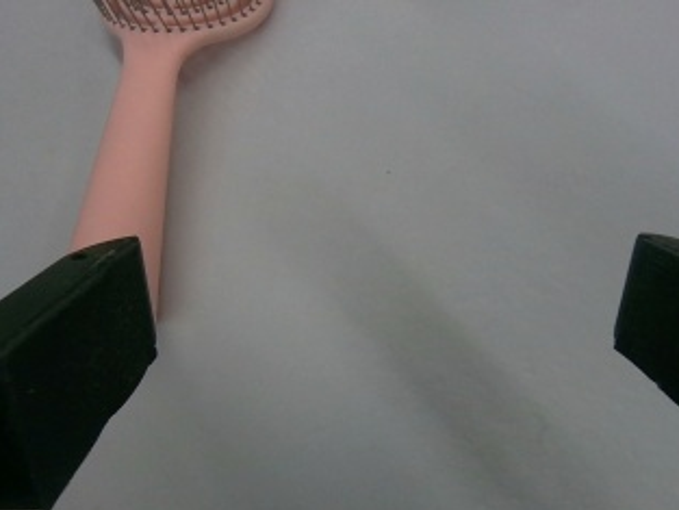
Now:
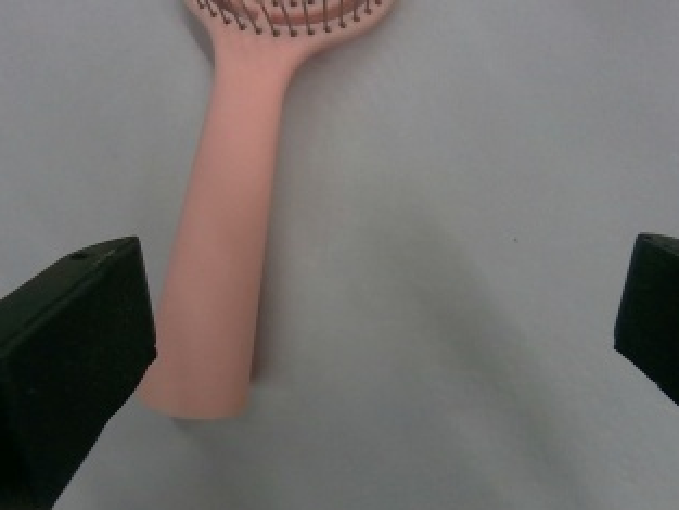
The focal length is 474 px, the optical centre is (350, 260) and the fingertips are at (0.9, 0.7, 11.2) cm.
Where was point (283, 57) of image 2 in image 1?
[175, 46]
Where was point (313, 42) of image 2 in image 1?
[200, 35]
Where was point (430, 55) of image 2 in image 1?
[302, 47]
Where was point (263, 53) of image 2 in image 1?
[159, 44]
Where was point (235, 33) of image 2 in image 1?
[138, 35]
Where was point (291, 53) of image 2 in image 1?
[182, 43]
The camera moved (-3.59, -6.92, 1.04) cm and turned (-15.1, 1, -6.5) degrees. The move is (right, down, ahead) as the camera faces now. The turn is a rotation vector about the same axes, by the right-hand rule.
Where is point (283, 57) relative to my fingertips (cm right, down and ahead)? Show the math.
Match in image 1: (175, 46)
Lens distortion: small
With the camera's turn undone = (175, 46) rotated by (15.1, -1, 6.5) degrees = (170, -156)
Shift in y = -156 - 57 = -213 px
Pixels from centre = -156 - 260 = -416 px
Depth = (focal length * move down - pixels from centre * move ahead) / shift = (474 * (-6.92) - (-416) * 1.04) / (-213) = (-3280.08 - (-432.64)) / (-213) = -2847.44 / (-213) = 13.4 cm
Right of the camera = (x - centre x) * depth / focal length = (283 - 350) * 13.4 / 474 = -1.9 cm
Down from the camera = (y - centre y) * depth / focal length = (57 - 260) * 13.4 / 474 = -5.7 cm
From the fingertips = (right, down, depth) - fingertips = (-1.9, -5.7, 13.4) - (0.9, 0.7, 11.2) = (-2.8, -6.4, 2.2) cm
Would the fingertips close on that exact spot? no
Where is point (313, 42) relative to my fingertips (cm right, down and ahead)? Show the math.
Match in image 1: (200, 35)
Lens distortion: small
With the camera's turn undone = (200, 35) rotated by (15.1, -1, 6.5) degrees = (200, -168)
Shift in y = -168 - 42 = -210 px
Pixels from centre = -168 - 260 = -428 px
Depth = (focal length * move down - pixels from centre * move ahead) / shift = (474 * (-6.92) - (-428) * 1.04) / (-210) = (-3280.08 - (-445.12)) / (-210) = -2834.96 / (-210) = 13.5 cm
Right of the camera = (x - centre x) * depth / focal length = (313 - 350) * 13.5 / 474 = -1.1 cm
Down from the camera = (y - centre y) * depth / focal length = (42 - 260) * 13.5 / 474 = -6.2 cm
From the fingertips = (right, down, depth) - fingertips = (-1.1, -6.2, 13.5) - (0.9, 0.7, 11.2) = (-2.0, -6.9, 2.3) cm
Would the fingertips close on that exact spot? no
